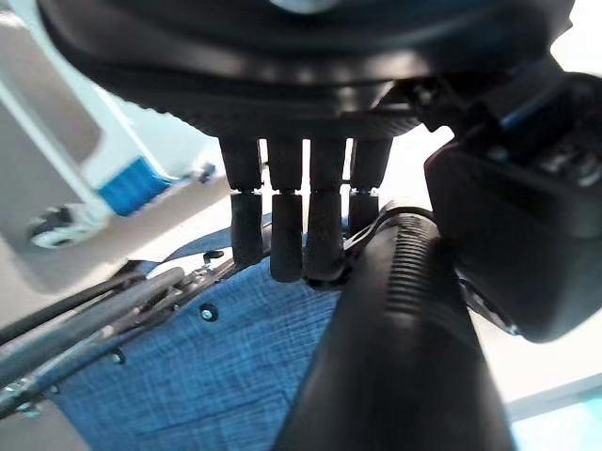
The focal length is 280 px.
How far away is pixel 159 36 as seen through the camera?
1.90 inches

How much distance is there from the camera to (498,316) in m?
0.077

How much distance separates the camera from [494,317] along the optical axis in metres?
0.080

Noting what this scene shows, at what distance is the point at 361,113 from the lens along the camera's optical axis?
0.255ft

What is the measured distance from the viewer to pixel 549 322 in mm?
62

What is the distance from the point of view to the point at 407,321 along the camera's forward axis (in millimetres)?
46

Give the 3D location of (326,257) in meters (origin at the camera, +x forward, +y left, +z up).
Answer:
(0.107, -0.005, -0.008)

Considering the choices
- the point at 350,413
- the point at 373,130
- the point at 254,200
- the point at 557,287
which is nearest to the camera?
the point at 350,413

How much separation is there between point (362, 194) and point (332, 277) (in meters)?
0.043

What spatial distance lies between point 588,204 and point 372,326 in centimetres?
4.3

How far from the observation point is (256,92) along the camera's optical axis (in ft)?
0.197

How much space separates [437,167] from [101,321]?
0.696ft

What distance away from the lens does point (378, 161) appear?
116 millimetres

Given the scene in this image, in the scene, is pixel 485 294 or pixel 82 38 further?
pixel 485 294

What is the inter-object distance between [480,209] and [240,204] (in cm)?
9.2

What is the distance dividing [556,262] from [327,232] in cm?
7.0

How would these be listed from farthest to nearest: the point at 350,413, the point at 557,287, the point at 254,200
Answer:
1. the point at 254,200
2. the point at 557,287
3. the point at 350,413

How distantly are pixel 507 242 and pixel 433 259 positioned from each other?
0.61 inches

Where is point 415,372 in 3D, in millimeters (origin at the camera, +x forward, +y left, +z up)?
(39, -14, -18)

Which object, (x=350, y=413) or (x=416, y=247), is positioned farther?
(x=416, y=247)

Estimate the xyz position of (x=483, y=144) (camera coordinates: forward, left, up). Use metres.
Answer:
(0.058, -0.034, 0.019)

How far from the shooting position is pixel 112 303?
17.7cm

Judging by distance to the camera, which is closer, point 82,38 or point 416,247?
point 82,38
